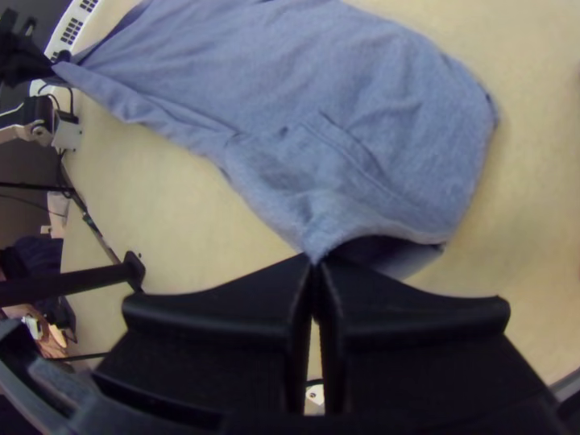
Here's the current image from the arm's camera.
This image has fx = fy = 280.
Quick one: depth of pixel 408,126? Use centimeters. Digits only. 21.8
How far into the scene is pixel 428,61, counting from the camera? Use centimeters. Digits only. 20.7
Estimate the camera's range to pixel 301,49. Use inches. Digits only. 9.7
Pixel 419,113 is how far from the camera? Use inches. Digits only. 8.4
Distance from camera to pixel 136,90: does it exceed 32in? No.
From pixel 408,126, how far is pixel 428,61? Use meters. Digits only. 0.072
